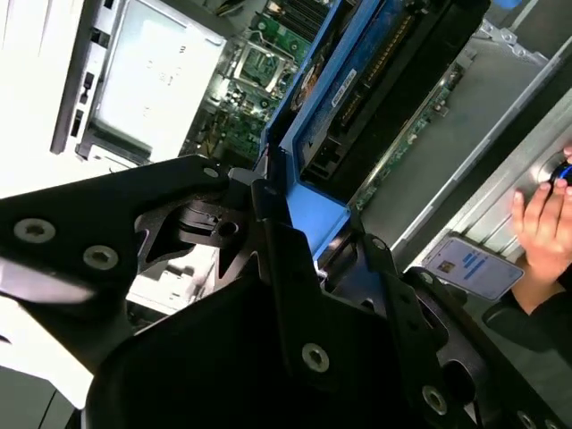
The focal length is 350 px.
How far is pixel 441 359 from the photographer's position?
10.5 centimetres

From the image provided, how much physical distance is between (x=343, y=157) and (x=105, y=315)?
91mm

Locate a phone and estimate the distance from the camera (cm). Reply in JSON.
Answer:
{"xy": [470, 267], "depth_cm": 57.6}

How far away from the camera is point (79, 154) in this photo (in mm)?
312

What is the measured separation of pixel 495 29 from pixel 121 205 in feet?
1.026

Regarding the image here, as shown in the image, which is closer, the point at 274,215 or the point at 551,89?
the point at 274,215

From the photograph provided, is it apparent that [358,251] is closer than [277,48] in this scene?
Yes

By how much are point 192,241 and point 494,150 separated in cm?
30.0

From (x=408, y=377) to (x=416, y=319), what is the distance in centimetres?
2.1

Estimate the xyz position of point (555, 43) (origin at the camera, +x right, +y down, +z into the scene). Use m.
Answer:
(0.241, -0.151, 0.311)

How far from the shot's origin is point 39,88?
0.287m

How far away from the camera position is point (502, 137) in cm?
30.2

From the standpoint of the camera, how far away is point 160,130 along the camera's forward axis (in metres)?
0.315

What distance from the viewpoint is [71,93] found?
28.8 centimetres

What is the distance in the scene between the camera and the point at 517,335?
819mm

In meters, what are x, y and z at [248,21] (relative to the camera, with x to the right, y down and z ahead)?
(-0.041, -0.221, 0.404)

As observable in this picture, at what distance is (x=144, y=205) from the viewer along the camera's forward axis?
8.3 centimetres

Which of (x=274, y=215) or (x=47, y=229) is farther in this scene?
(x=274, y=215)
